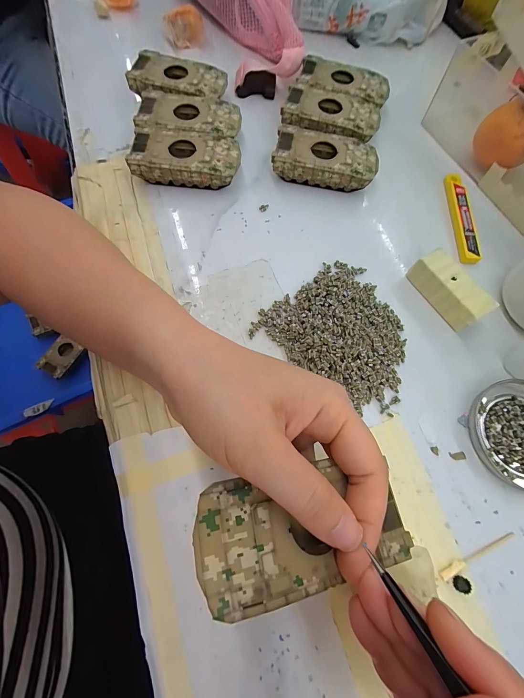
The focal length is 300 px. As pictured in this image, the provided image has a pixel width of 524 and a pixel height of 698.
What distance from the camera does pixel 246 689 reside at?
0.555 ft

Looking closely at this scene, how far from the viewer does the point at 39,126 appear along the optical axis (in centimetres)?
69.6

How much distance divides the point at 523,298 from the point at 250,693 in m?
0.328

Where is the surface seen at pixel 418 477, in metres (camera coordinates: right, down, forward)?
(0.110, 0.090, 0.213)

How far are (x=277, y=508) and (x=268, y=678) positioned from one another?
121 millimetres

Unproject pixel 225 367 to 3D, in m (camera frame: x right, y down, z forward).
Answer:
(-0.016, 0.008, 0.132)

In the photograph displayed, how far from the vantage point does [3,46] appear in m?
0.595

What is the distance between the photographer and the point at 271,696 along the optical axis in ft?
0.550

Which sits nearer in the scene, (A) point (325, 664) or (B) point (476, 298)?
(A) point (325, 664)

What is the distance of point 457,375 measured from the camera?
241 mm

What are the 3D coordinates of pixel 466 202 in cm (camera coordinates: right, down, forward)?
(19.7, -14.1, 29.1)

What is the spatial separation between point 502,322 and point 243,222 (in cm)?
24.2

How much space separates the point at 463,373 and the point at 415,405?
52 mm

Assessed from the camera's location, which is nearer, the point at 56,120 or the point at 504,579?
the point at 504,579

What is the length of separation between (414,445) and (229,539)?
156 millimetres

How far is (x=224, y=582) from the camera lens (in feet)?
0.394

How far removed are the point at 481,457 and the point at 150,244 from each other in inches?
12.26

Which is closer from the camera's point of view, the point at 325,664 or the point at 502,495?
the point at 325,664

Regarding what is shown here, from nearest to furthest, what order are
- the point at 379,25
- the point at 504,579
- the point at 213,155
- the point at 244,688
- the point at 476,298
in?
the point at 244,688, the point at 504,579, the point at 476,298, the point at 213,155, the point at 379,25

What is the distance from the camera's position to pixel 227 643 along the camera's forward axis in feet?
0.574

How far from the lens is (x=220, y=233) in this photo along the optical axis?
0.277m

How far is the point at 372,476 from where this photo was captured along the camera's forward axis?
0.135m

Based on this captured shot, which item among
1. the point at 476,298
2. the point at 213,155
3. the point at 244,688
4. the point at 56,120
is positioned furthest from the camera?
the point at 56,120
